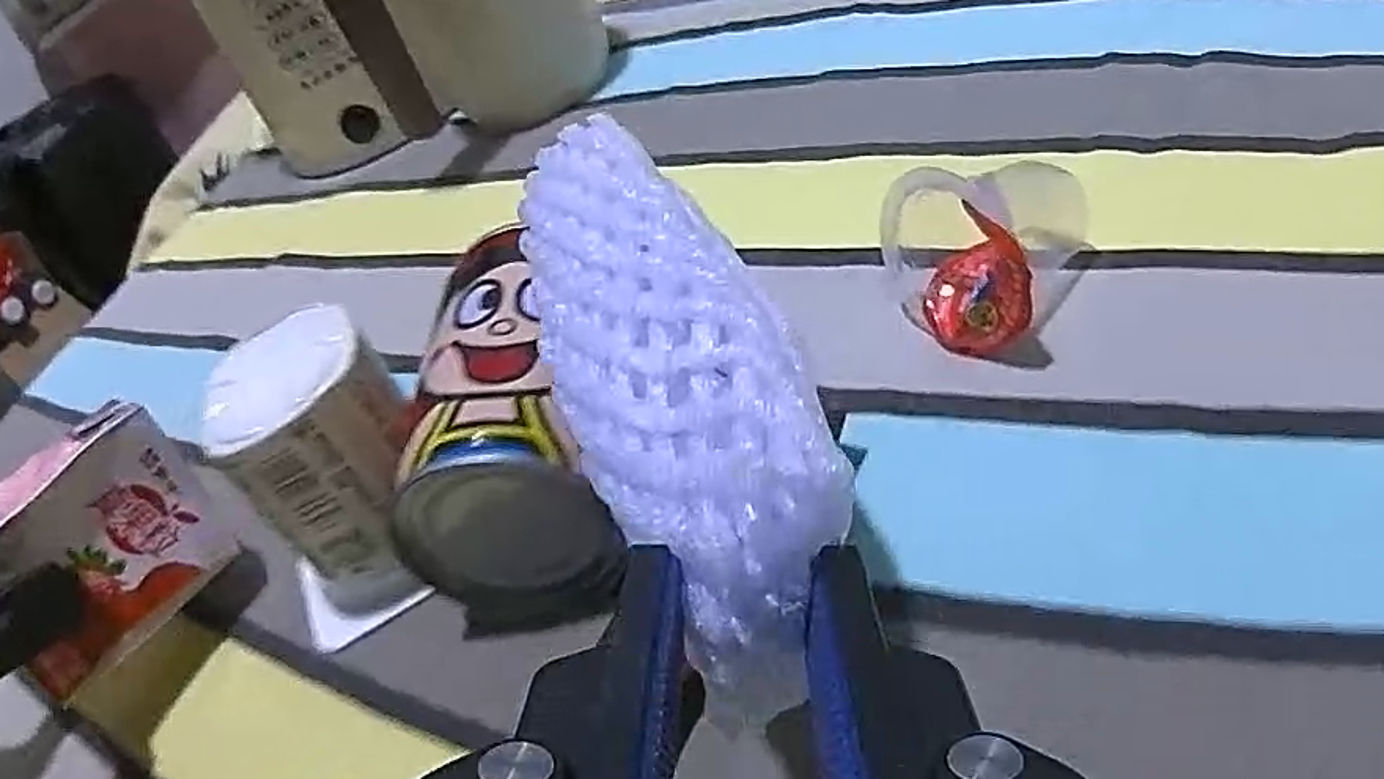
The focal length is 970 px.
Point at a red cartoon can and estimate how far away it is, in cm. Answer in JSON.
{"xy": [504, 527], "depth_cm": 18.8}
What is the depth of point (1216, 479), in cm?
17.4
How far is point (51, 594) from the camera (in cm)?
18.9
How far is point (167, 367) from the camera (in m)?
0.363
